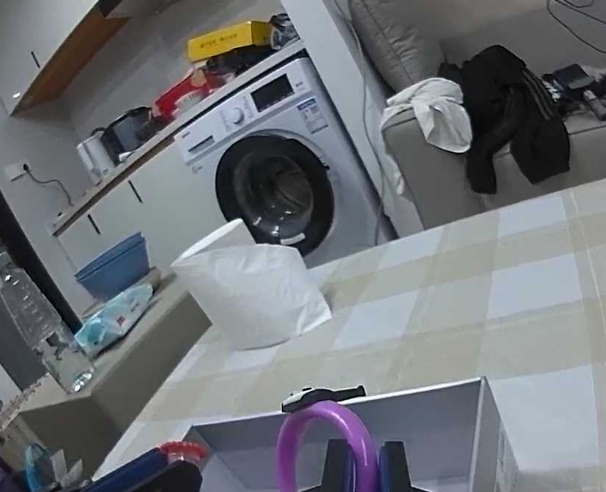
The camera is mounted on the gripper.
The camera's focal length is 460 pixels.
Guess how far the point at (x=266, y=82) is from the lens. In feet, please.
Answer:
5 feet
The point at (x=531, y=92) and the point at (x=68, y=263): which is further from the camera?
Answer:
the point at (x=68, y=263)
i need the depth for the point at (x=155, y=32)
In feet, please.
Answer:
7 feet
